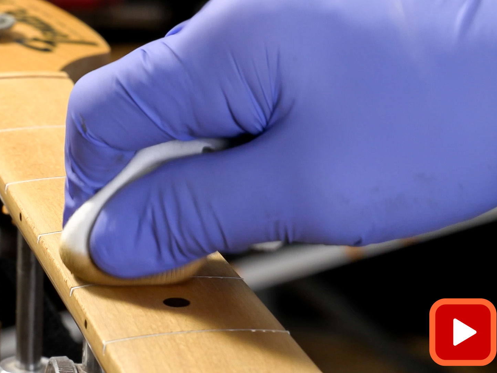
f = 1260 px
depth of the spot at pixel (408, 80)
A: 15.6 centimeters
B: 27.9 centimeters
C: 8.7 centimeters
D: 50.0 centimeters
B
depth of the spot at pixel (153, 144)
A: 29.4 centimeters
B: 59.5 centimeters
A
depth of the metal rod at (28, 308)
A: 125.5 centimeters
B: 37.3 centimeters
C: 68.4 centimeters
B
